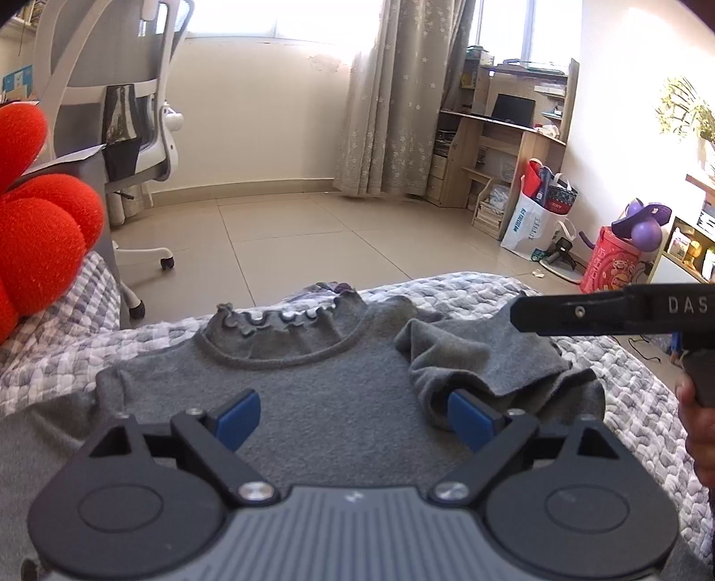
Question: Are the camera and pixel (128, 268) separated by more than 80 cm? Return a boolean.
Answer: true

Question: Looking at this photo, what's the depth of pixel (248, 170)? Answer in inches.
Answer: 75.0 in

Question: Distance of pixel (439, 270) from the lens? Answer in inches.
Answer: 54.7 in

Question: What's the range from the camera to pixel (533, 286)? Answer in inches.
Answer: 54.8 in

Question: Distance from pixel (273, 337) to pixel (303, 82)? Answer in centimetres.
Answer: 209.8 cm

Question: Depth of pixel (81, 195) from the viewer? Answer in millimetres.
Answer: 299 mm

